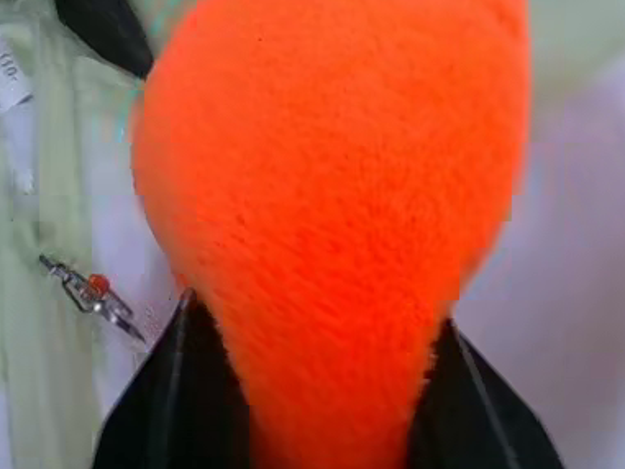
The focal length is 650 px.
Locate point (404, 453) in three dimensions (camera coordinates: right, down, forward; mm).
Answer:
(9, 21, 65)

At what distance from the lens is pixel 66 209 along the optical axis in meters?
0.147

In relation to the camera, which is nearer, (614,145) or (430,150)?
(430,150)

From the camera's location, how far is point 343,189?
6.6 centimetres

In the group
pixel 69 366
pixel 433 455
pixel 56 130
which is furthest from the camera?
pixel 56 130

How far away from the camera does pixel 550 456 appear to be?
0.064 meters

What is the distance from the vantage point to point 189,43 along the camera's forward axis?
3.14 inches

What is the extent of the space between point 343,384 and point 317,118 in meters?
0.027

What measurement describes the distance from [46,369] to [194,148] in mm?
70

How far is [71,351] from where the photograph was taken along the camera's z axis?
0.123 meters

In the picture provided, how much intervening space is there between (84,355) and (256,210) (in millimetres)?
73

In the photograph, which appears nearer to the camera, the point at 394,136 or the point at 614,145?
the point at 394,136

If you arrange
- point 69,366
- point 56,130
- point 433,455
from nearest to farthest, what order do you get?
point 433,455
point 69,366
point 56,130

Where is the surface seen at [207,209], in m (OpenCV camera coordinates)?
(-0.011, -0.003, 0.069)

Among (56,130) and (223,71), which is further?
(56,130)

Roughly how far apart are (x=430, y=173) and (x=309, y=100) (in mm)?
15

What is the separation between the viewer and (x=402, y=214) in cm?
6.7

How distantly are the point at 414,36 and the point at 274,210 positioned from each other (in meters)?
0.026

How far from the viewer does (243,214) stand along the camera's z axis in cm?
6.7

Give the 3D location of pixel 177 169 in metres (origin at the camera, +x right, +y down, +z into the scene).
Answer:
(-0.015, -0.007, 0.073)

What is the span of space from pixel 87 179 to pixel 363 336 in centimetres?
11.0

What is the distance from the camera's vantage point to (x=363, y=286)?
65 millimetres

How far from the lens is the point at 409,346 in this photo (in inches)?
2.58
